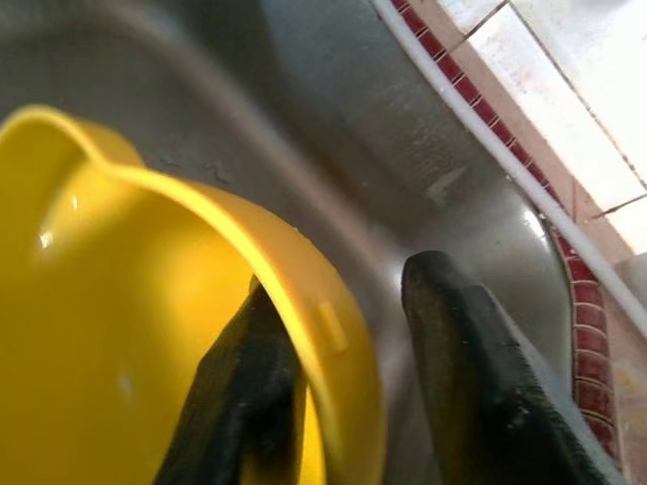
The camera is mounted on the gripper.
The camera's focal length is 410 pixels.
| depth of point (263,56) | 31.4 cm |
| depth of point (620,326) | 26.0 cm |
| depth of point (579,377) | 21.2 cm |
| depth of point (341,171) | 34.2 cm |
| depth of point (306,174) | 35.0 cm |
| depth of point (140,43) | 31.0 cm |
